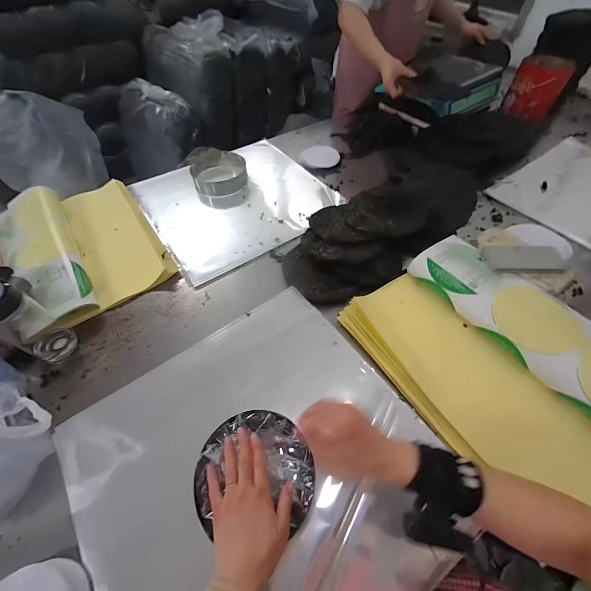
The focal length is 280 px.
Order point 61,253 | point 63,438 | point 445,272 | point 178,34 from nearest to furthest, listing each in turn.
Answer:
point 63,438 → point 445,272 → point 61,253 → point 178,34

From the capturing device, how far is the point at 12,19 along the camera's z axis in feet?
5.07

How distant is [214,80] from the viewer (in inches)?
65.27

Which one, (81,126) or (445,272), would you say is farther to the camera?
(81,126)

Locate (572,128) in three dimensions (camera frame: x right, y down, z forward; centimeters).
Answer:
(110.1, -66.3, 113.2)

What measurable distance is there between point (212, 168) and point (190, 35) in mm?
1369

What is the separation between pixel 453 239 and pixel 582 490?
0.53m

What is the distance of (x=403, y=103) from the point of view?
41.99 inches

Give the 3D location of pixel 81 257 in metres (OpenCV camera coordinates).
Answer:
(-0.573, -0.101, 0.761)

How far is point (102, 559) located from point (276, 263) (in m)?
0.61

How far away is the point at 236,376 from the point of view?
59.5cm

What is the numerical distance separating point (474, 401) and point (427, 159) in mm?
639

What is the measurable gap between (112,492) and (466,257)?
85.2cm

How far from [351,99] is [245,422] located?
51.15 inches

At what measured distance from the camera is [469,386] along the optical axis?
23.53 inches

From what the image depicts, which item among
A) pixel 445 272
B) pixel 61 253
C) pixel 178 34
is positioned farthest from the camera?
pixel 178 34

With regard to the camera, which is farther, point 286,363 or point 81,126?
point 81,126

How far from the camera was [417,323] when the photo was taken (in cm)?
62.8

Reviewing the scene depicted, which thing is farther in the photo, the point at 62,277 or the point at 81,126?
the point at 81,126

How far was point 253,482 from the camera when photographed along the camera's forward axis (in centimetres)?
39.2

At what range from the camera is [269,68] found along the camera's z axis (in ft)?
5.75

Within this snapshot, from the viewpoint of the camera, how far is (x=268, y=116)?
6.310 feet

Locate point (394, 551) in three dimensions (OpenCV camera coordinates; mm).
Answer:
(158, 407, 453)
